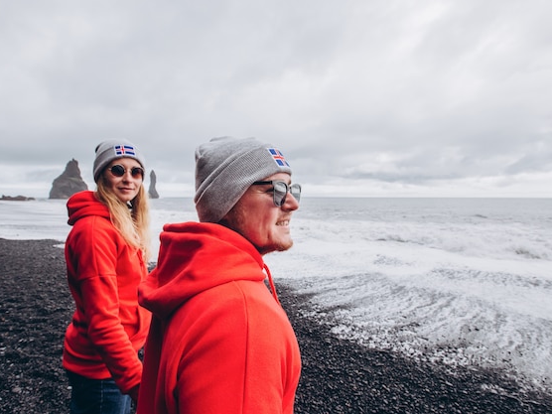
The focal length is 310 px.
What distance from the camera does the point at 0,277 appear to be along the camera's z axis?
10.3 m

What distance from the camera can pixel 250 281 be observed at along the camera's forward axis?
1.14 m

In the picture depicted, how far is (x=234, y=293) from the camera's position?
1.03 metres

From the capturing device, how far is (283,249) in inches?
61.3

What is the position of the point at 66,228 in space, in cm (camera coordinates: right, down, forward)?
(-1711, 178, 2518)

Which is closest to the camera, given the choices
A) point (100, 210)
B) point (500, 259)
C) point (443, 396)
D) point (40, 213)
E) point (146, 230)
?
point (100, 210)

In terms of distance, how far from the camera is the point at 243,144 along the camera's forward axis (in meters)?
1.66

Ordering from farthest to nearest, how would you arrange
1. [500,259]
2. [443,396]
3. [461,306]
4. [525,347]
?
1. [500,259]
2. [461,306]
3. [525,347]
4. [443,396]

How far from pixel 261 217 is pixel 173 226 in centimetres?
43

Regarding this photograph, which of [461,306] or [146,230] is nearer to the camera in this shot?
[146,230]

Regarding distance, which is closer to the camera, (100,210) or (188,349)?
(188,349)

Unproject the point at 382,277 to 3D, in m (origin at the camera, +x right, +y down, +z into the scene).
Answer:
(3.90, 2.59, 11.67)

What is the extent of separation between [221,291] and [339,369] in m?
5.31

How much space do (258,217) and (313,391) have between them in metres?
4.51

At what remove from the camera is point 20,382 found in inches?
187

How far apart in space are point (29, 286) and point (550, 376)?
13.0m

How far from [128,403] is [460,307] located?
888 cm

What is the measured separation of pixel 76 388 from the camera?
231 cm

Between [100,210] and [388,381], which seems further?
[388,381]

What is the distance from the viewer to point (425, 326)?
7.38m

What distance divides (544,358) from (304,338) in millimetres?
4506

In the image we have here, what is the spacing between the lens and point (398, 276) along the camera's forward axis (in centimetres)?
1187

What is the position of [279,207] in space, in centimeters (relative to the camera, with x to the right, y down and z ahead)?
(2, 0, 154)
